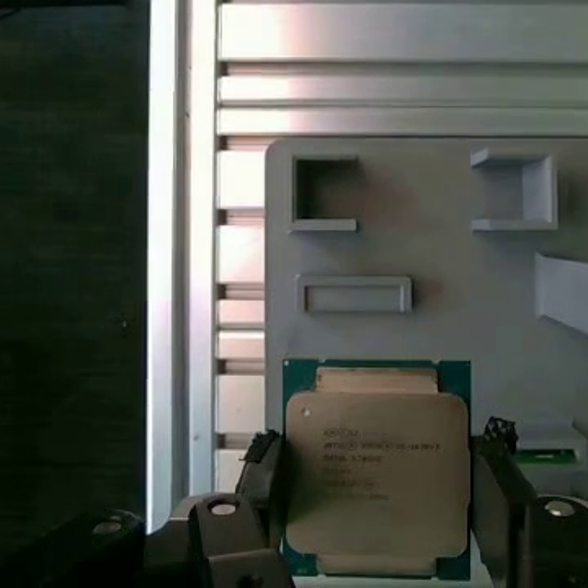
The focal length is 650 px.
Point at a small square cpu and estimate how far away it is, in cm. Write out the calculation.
Position in the image: (378, 432)
Opposite edges: (293, 469), (469, 469)
Size in pixels = 469 - 293 = 176 px
Actual size ~ 4.1 cm
Distance from the camera = focal length * actual size / size in pixels = 650 * 4.1 / 176 = 15.1 cm
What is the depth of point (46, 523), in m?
1.173
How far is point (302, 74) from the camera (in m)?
0.348
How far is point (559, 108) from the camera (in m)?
0.345
